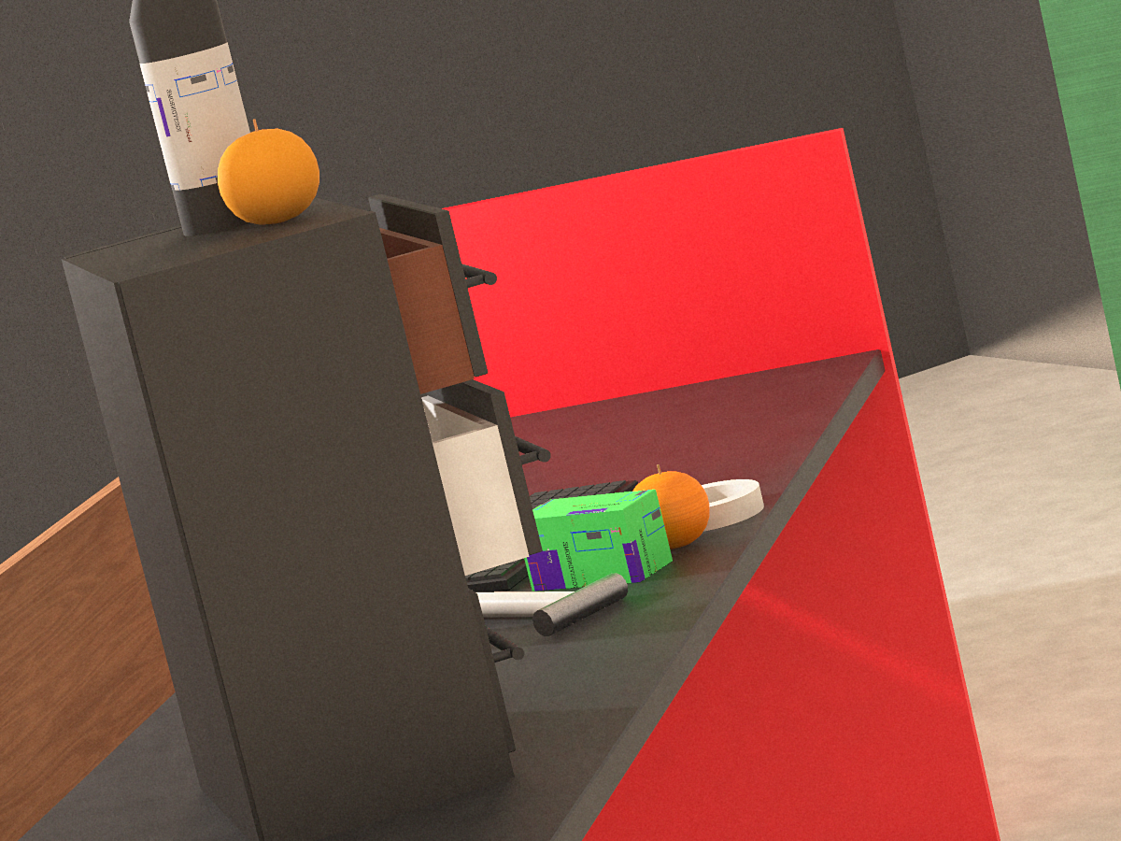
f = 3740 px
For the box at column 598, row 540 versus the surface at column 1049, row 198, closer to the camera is the box at column 598, row 540.
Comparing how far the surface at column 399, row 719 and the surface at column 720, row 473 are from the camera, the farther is the surface at column 720, row 473.
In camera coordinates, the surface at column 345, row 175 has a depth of 7.11 m.
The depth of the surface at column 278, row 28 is 7.03 m.
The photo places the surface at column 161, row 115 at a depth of 3.14 m.
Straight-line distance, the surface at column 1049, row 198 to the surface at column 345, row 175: 1.38 m.
